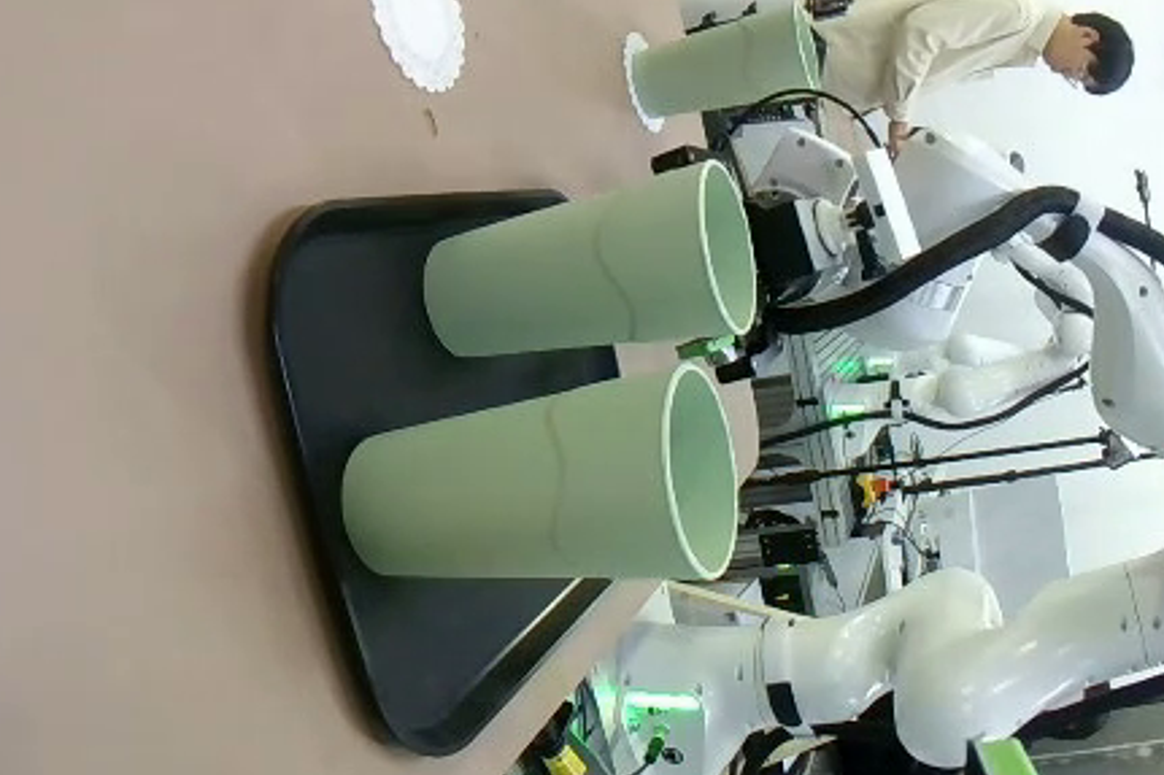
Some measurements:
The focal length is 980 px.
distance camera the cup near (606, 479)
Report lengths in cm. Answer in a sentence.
The cup near (606, 479) has a depth from the camera of 35.1 centimeters.
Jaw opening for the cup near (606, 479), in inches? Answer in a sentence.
The cup near (606, 479) is roughly 2.7 inches across.
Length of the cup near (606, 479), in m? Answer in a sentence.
Measured end to end, the cup near (606, 479) is approximately 0.167 meters.
